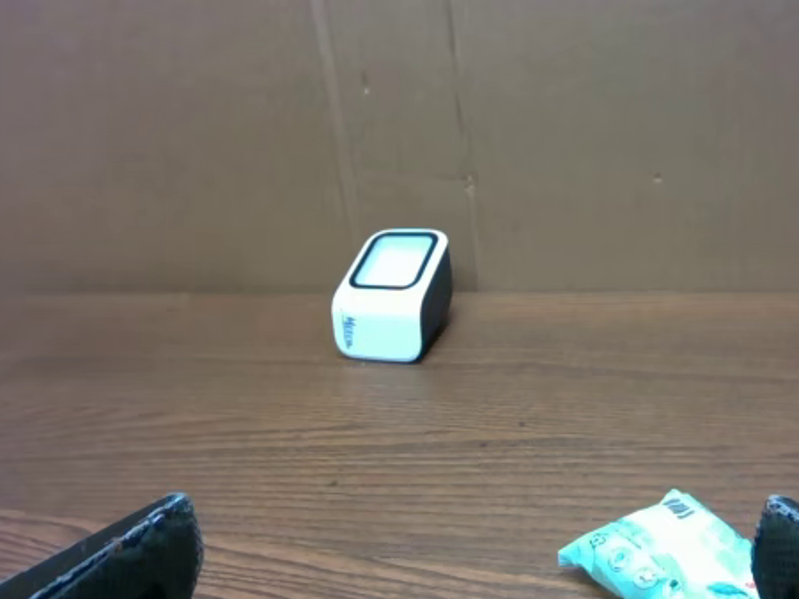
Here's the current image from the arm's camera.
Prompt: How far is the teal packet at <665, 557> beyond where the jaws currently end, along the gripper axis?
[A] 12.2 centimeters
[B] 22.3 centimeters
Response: [A]

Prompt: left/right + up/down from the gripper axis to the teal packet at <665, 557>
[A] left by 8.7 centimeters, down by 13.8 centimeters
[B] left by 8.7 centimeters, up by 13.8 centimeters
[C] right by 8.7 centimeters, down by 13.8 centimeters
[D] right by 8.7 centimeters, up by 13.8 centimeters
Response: [C]

